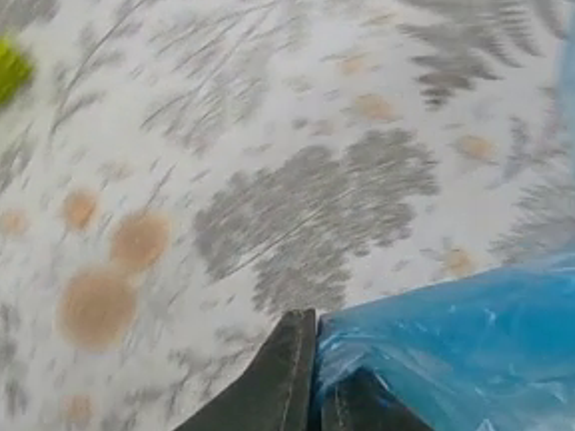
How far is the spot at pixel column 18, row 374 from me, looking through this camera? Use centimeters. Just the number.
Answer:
40.9
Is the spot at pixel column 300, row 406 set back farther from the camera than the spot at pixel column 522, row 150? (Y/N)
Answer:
N.
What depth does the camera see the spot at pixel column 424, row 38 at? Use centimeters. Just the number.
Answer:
42.7
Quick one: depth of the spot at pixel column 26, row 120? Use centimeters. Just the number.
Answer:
44.6
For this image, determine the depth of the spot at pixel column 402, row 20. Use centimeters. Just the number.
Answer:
43.1
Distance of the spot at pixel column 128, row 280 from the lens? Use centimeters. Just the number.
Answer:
41.4
